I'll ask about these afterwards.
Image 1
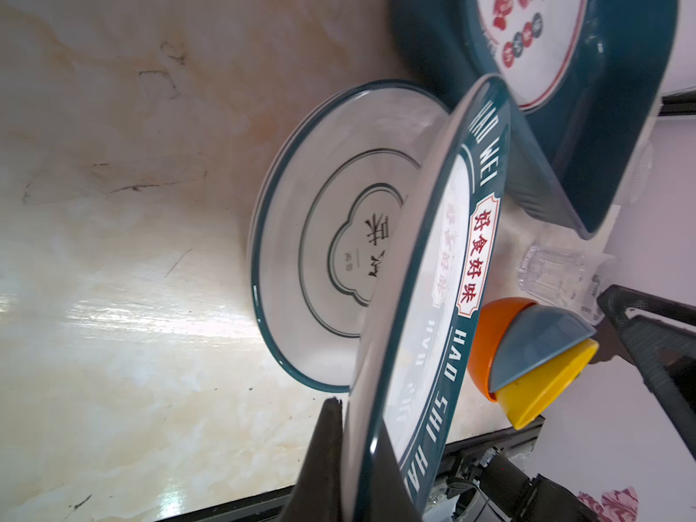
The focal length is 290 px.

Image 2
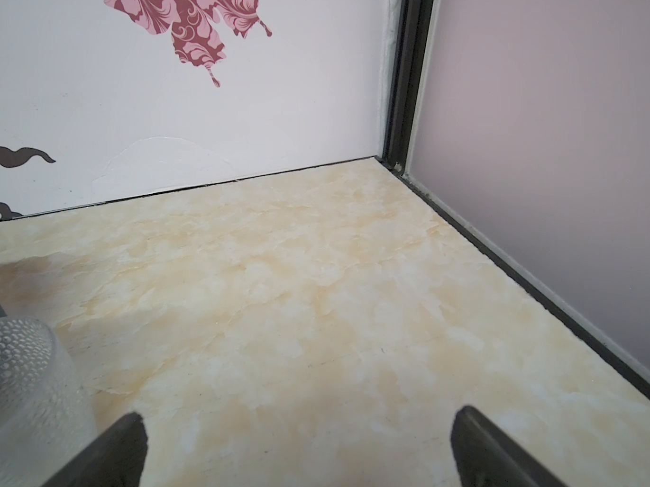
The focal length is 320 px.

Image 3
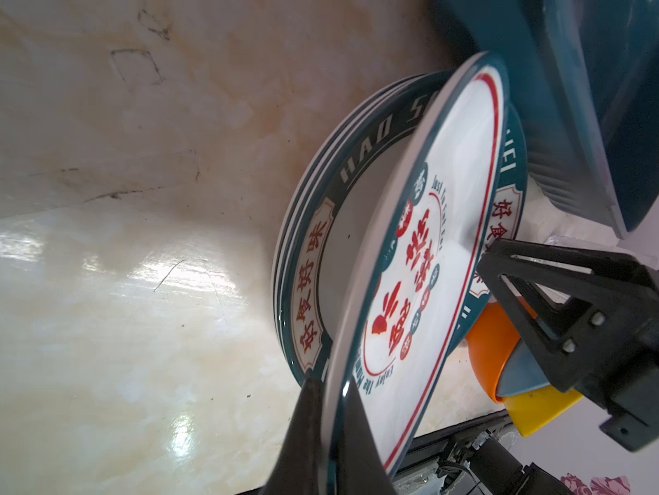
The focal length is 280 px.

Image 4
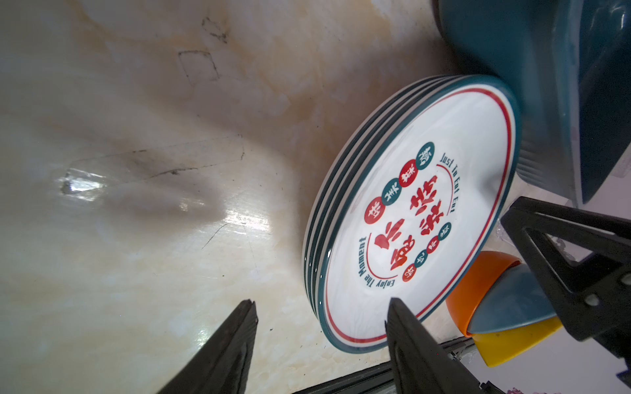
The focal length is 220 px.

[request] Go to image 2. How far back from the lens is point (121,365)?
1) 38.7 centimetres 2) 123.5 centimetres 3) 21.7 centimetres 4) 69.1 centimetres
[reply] 3
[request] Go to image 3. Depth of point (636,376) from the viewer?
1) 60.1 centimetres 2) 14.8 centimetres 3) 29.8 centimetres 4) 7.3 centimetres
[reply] 2
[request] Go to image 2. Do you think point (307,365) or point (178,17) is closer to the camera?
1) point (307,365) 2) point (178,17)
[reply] 1
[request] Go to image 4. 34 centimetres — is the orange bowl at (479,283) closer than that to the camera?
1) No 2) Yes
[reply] 2
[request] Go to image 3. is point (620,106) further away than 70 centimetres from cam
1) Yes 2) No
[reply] 2
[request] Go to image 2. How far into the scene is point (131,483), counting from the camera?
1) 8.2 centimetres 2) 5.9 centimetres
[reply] 1
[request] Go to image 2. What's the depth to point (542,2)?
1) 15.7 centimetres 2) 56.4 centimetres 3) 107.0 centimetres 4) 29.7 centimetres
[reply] 4
